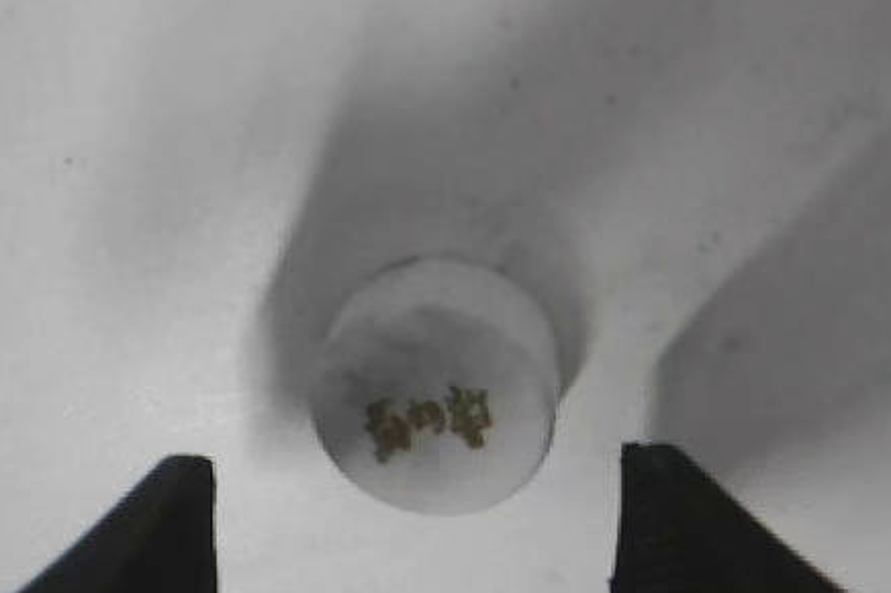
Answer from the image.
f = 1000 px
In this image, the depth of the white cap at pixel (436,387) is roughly 10.6 centimeters.
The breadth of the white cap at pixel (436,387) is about 2.7 centimeters.
